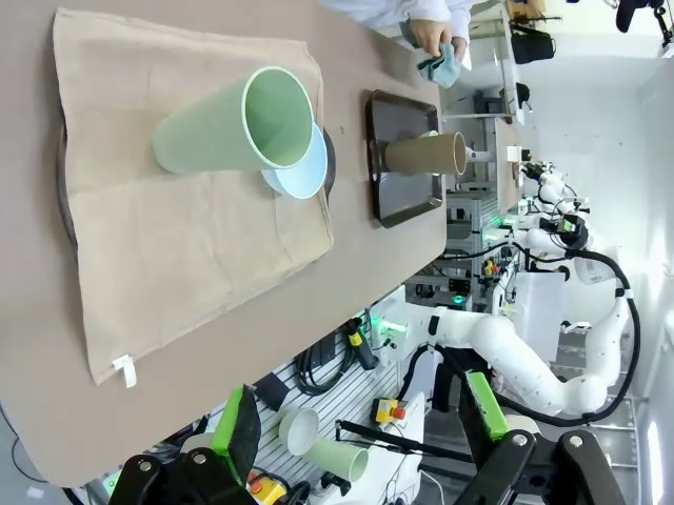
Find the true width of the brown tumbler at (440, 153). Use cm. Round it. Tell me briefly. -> My estimate is 8 cm.
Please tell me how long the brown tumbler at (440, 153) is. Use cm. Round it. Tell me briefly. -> Around 17 cm, longest side.
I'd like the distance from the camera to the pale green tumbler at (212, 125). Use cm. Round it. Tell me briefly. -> 29 cm or so.
